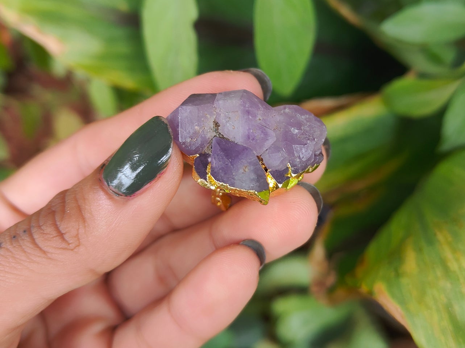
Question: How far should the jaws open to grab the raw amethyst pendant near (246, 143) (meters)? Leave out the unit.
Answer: 0.034

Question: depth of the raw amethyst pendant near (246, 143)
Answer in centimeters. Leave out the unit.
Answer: 14.8

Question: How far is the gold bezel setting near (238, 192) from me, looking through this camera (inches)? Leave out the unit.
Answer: 6.0

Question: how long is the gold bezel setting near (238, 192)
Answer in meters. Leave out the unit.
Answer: 0.029

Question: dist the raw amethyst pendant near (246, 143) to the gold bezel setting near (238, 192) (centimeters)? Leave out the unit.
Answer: 1.2

